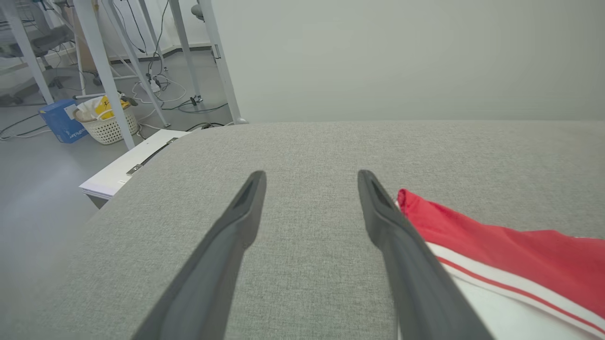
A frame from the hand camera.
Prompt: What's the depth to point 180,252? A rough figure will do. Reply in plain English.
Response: I'd estimate 227 mm.

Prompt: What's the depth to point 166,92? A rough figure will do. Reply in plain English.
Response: I'd estimate 1791 mm.

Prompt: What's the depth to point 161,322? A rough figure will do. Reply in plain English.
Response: I'd estimate 47 mm.

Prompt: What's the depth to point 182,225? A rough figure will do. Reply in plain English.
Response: I'd estimate 254 mm.

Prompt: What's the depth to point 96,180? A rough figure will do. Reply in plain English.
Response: I'd estimate 664 mm.

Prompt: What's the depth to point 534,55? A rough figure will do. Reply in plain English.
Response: I'd estimate 481 mm.

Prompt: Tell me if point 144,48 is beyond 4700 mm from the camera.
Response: No

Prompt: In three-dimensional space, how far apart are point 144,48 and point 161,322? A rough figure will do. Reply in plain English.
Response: 3010 mm or so.

